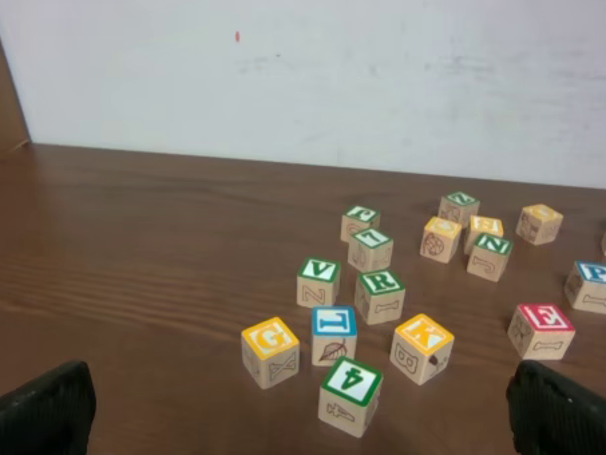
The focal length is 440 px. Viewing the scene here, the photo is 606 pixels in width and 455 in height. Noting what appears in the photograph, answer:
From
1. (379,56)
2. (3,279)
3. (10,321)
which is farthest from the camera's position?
(379,56)

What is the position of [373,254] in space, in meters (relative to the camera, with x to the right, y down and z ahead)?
(0.064, 0.025, 0.393)

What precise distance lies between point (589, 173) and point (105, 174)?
64.9 centimetres

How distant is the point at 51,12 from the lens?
0.586 m

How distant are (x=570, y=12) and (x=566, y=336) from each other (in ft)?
1.280

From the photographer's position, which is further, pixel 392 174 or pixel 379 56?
pixel 392 174

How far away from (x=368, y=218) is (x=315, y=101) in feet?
0.745

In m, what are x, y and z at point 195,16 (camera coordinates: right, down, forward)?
(-0.138, -0.272, 0.560)

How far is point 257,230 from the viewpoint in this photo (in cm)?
46.9

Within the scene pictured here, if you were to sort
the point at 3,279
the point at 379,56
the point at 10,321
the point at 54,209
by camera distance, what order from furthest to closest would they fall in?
1. the point at 379,56
2. the point at 54,209
3. the point at 3,279
4. the point at 10,321

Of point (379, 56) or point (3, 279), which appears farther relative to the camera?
point (379, 56)

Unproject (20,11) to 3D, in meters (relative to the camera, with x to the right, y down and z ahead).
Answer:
(-0.390, -0.298, 0.592)

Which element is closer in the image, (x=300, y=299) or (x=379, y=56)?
(x=300, y=299)

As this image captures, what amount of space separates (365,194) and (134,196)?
28.7cm

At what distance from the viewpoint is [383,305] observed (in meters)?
0.341

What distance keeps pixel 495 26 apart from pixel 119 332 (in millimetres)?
519

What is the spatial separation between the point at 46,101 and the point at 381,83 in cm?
49.9

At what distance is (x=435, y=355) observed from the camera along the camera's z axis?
28.9cm

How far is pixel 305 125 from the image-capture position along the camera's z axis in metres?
0.607

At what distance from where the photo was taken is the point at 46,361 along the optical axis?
0.306m

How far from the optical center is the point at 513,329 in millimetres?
333

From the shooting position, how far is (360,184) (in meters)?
0.577

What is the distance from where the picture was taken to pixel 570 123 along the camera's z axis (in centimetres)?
55.1
